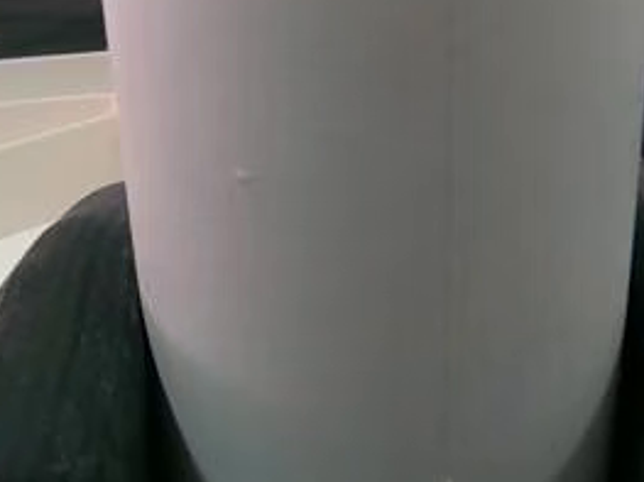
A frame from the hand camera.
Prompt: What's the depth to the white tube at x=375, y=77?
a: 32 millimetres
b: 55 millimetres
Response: b

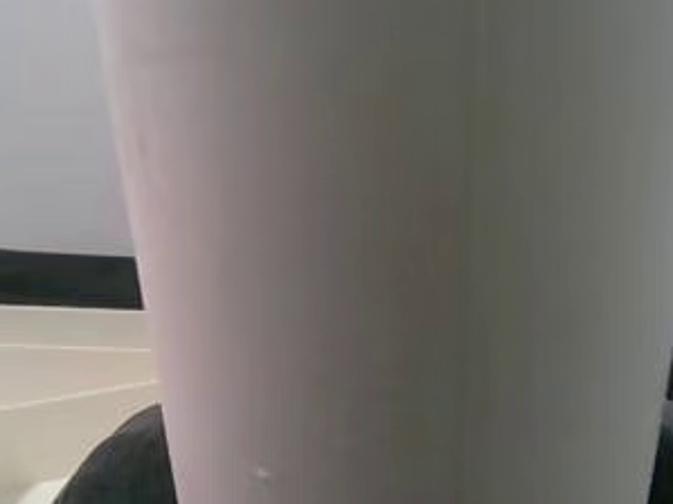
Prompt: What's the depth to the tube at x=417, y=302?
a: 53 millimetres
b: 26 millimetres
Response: a

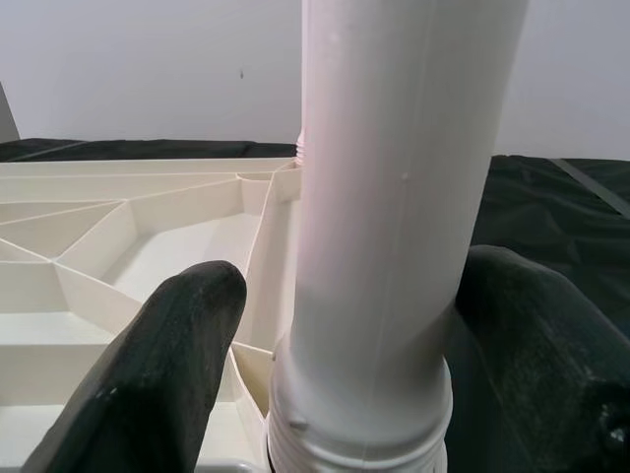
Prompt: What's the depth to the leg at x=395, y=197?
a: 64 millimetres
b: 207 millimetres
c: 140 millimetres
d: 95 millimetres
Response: a

